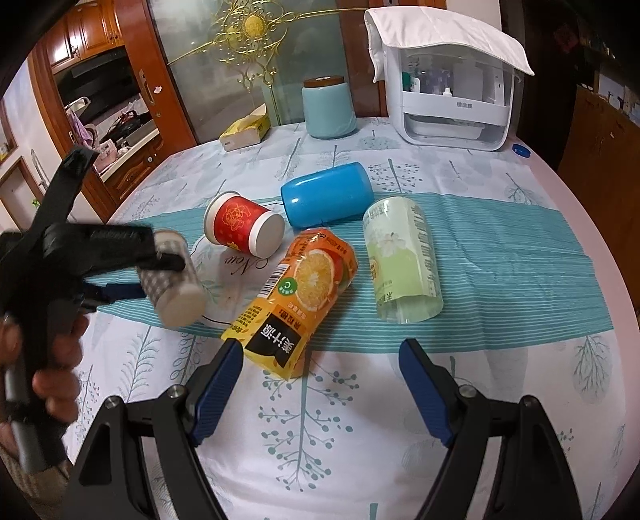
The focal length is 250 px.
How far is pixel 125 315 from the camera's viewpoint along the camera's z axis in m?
0.271

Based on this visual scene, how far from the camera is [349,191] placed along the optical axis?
263mm

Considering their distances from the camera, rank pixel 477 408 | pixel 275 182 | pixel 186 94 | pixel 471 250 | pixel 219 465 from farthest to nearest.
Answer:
pixel 186 94
pixel 275 182
pixel 471 250
pixel 219 465
pixel 477 408

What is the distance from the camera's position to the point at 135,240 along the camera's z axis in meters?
0.129

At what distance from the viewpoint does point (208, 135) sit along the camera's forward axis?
2.153ft

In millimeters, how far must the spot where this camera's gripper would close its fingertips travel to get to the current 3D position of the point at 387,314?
87

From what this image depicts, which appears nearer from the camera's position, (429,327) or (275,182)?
(429,327)

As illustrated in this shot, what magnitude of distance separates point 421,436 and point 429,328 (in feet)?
0.319

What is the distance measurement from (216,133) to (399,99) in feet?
1.954

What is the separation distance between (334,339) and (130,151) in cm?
170.7

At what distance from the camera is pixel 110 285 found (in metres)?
0.181

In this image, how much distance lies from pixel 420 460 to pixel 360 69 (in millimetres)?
785

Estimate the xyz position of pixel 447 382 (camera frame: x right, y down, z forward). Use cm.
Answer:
(4.9, 4.1, 8.0)

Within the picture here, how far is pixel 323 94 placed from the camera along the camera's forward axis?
393 mm

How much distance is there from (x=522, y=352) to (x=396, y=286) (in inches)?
6.02

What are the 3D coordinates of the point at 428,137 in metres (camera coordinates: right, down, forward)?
(0.215, -0.278, 0.400)

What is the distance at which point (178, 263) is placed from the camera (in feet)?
0.623

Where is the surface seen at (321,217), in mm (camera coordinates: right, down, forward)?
(1, -68, 278)

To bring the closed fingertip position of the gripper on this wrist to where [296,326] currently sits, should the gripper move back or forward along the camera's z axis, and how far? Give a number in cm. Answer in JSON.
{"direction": "forward", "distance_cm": 4.5}

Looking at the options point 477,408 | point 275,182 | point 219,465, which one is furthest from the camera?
point 275,182

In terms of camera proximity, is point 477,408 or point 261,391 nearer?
point 477,408

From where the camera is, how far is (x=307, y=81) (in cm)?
40.2

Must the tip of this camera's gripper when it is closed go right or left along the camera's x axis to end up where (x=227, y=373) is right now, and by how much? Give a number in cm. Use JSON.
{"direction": "left", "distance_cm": 4.2}

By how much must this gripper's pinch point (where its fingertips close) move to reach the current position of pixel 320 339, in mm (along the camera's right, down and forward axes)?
(-2, 21, 87)

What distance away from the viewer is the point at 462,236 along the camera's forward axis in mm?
262

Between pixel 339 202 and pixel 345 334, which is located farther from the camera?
pixel 339 202

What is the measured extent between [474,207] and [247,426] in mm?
378
